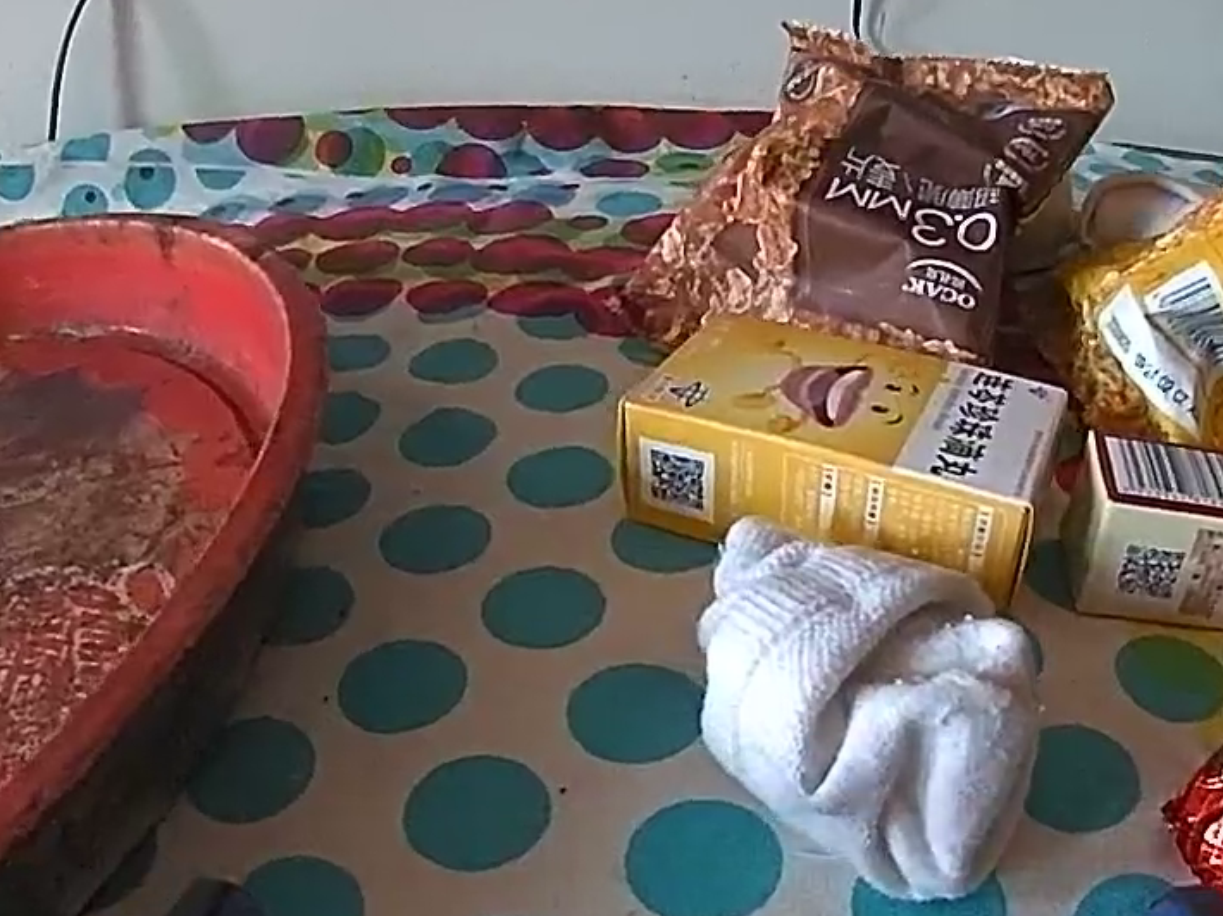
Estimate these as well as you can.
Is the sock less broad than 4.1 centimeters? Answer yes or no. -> No
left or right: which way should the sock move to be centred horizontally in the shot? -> Left
